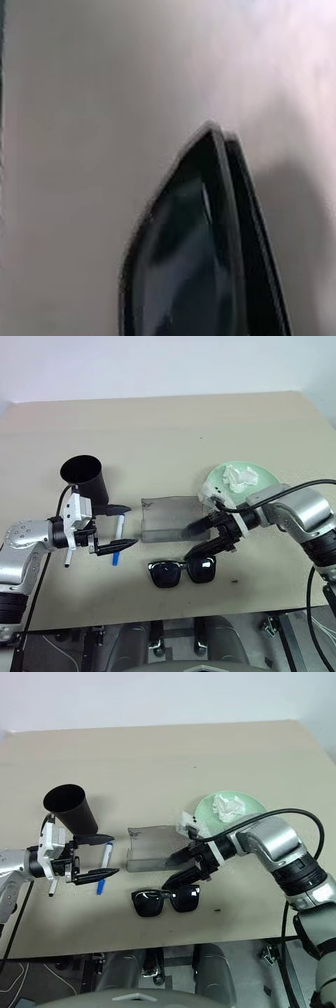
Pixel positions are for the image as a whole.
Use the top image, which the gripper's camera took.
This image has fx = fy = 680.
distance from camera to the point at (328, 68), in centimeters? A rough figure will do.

18 centimeters

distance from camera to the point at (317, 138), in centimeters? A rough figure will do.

17 centimeters

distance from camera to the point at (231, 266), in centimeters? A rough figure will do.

14 centimeters

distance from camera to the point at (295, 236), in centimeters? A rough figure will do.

16 centimeters

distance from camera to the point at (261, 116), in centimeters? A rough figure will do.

18 centimeters

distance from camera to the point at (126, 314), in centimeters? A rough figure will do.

15 centimeters

